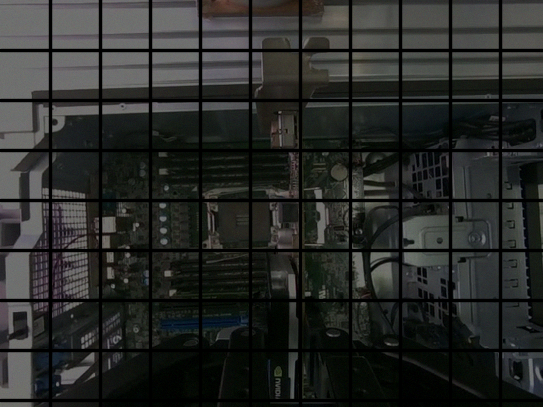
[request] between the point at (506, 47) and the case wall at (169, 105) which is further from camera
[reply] That would be the point at (506, 47).
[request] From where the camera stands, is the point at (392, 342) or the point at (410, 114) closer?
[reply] That would be the point at (392, 342).
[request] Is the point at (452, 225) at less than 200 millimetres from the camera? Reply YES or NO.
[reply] NO
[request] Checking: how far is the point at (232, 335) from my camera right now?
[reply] The depth is 104 millimetres.
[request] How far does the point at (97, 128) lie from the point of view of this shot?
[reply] Roughly 299 millimetres from the viewpoint.
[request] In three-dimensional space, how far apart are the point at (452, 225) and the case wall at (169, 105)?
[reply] I get 275 millimetres.
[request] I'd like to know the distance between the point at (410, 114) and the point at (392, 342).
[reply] Around 242 millimetres, point to point.
